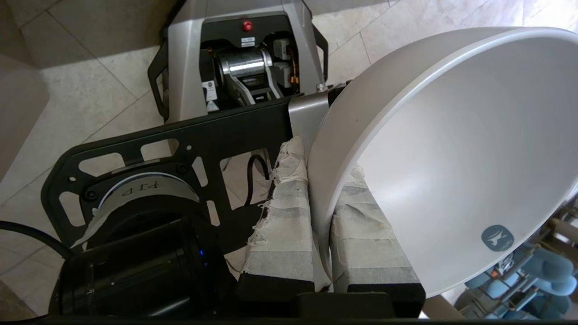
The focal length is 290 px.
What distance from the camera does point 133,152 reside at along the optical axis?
0.894ft

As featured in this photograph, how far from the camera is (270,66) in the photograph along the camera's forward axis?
0.966 m

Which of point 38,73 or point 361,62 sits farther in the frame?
point 361,62

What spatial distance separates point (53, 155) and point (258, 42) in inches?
30.99

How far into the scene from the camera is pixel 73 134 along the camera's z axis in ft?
3.225

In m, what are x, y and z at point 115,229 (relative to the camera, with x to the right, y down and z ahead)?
(-0.119, 0.043, 0.199)

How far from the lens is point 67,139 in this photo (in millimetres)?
981

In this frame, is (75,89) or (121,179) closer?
(121,179)

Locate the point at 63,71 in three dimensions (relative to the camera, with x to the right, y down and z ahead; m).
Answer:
(-0.698, -0.293, 0.896)

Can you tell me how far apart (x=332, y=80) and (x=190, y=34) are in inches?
27.52

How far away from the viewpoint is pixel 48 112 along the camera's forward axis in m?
0.925

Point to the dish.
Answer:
(451, 158)

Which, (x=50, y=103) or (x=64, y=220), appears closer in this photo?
(x=64, y=220)

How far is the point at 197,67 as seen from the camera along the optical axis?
836 mm

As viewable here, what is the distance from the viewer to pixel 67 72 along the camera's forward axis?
90.2 centimetres

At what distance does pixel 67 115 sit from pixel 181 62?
0.464 meters

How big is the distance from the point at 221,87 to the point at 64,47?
0.472 m

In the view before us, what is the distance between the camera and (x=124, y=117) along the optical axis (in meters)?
1.029
